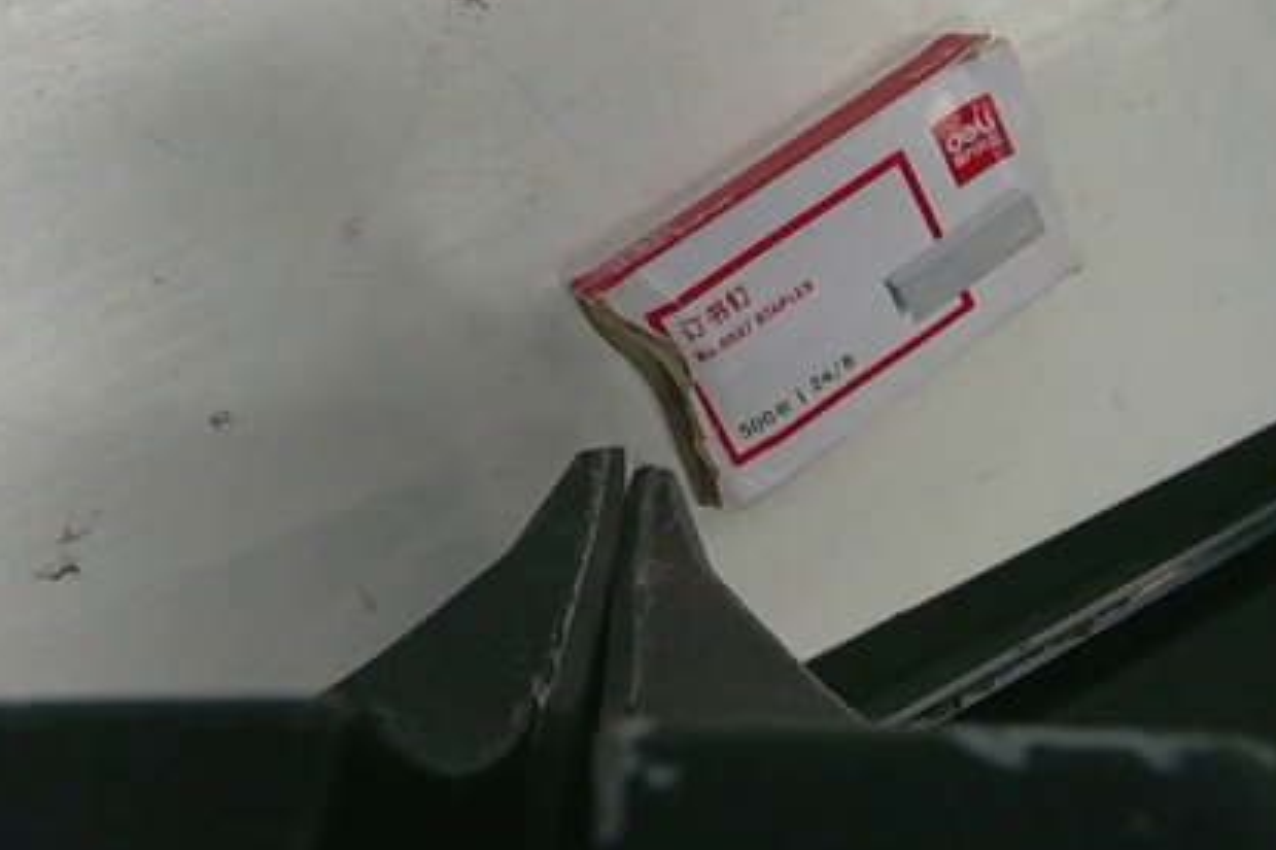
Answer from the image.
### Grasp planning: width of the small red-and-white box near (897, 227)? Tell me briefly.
Looks like 3.9 cm.

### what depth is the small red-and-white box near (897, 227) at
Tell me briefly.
I'd say 16.8 cm.

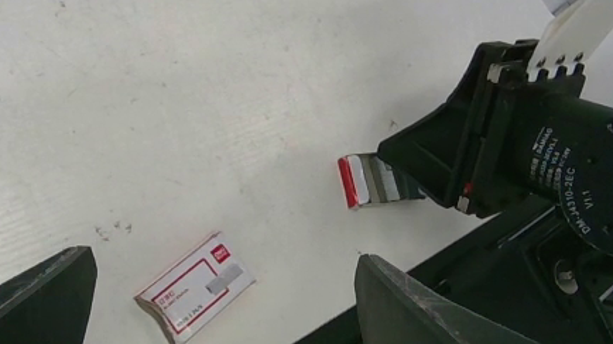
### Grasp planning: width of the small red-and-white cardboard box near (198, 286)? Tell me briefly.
Looks like 4.0 cm.

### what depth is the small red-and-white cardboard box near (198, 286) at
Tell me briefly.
I'd say 33.9 cm.

